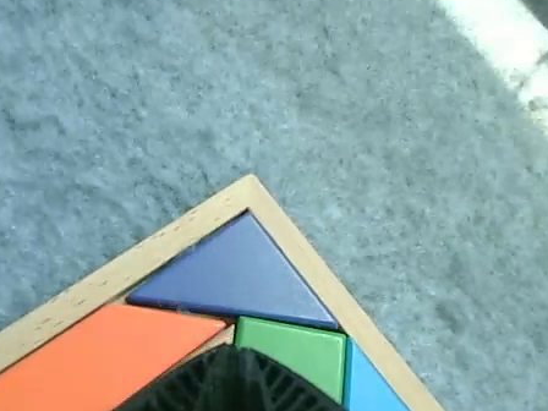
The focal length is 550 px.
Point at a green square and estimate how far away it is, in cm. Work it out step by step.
Position in the image: (289, 350)
Endpoints: (251, 318), (345, 371)
Size in the image = sqrt((345 - 251)**2 + (371 - 318)**2) = 108 px
Real size ~ 3.3 cm
Depth = focal length * real size / size in the image = 550 * 3.3 / 108 = 16.8 cm
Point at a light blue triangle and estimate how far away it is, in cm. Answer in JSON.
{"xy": [382, 405], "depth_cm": 17.0}
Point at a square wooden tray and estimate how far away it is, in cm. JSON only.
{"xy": [272, 213], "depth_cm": 18.0}
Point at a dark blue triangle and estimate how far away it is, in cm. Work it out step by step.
Position in the image: (234, 275)
Endpoints: (232, 315), (244, 213)
Size in the image = sqrt((244 - 232)**2 + (315 - 213)**2) = 103 px
Real size ~ 3.4 cm
Depth = focal length * real size / size in the image = 550 * 3.4 / 103 = 18.2 cm
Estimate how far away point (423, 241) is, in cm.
20.4
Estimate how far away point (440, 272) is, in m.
0.202
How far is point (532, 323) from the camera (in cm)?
20.6
